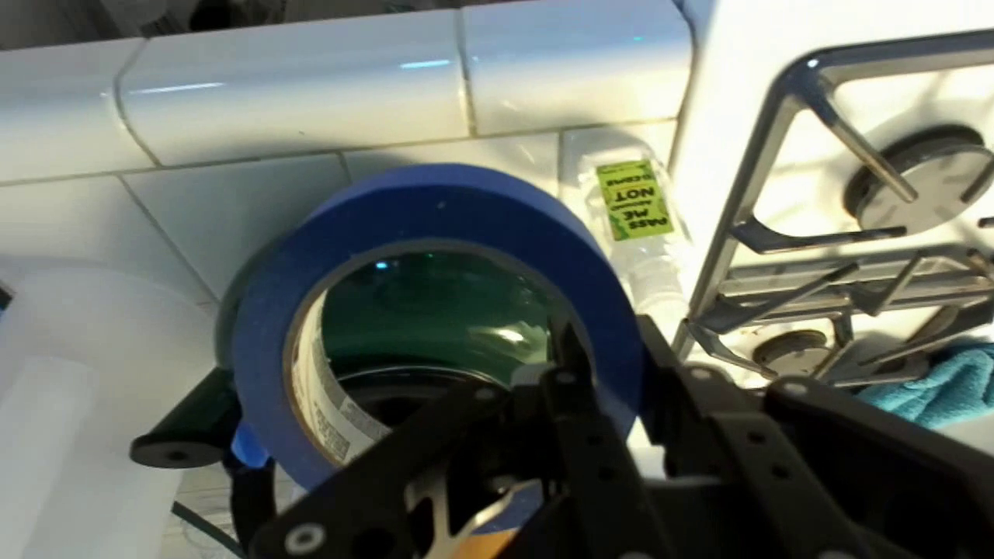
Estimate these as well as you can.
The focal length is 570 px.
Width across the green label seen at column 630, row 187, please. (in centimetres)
About 2.8 centimetres.
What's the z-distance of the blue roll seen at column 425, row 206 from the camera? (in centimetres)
The camera is 12.3 centimetres from the blue roll seen at column 425, row 206.
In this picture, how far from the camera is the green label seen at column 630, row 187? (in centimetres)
It's about 28.7 centimetres away.
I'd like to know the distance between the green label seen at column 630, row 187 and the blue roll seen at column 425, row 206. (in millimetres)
185 millimetres or so.
